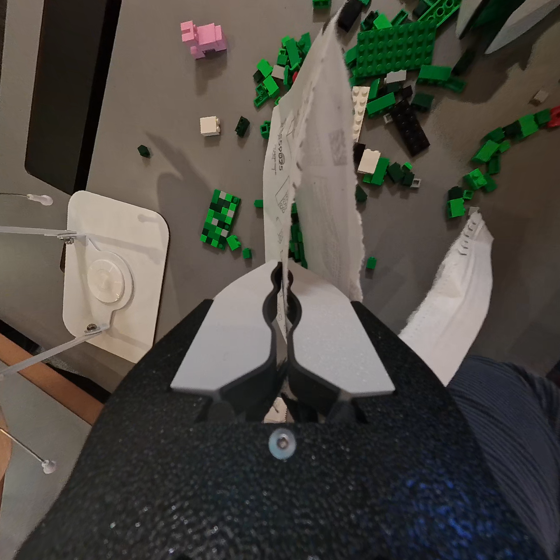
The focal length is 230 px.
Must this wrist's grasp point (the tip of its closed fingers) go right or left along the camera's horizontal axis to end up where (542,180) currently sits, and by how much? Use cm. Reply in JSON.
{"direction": "right", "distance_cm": 22.8}

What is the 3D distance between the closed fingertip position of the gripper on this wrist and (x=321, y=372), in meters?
0.085

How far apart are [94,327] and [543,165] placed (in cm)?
53.8

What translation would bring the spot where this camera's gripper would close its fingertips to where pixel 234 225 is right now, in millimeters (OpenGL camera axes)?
(-55, 57, -140)

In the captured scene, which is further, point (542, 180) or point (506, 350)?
point (506, 350)

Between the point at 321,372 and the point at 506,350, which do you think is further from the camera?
the point at 506,350

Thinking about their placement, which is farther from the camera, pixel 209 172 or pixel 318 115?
pixel 209 172

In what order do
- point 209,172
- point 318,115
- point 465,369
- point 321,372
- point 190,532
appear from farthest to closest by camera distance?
point 209,172, point 465,369, point 318,115, point 321,372, point 190,532

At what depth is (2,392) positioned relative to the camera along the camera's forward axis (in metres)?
0.374

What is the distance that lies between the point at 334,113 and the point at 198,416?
0.106 m

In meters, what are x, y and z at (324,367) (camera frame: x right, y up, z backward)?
(0.013, -0.026, -0.070)

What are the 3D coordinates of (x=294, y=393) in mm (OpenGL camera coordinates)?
(5, -37, -76)

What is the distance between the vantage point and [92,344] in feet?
1.226

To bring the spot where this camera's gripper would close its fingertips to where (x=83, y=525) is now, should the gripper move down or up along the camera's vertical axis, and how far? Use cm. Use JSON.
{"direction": "down", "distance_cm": 5.0}

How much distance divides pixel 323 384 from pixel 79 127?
43.9cm

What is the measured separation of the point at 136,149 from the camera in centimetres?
29.8

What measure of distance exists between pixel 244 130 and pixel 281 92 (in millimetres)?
52

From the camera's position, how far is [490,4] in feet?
0.610

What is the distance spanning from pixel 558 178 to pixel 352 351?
27.4 centimetres

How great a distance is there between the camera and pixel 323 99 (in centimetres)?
8.5

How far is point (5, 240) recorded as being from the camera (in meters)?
0.383

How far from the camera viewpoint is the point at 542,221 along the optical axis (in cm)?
21.0

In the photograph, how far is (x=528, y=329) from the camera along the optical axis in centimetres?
22.6

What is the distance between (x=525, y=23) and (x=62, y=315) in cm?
61.2

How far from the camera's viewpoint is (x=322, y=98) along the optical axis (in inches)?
3.37

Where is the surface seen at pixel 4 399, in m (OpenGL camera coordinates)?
(-0.440, -0.192, -0.376)

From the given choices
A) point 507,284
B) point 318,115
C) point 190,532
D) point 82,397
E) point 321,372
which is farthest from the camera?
point 82,397
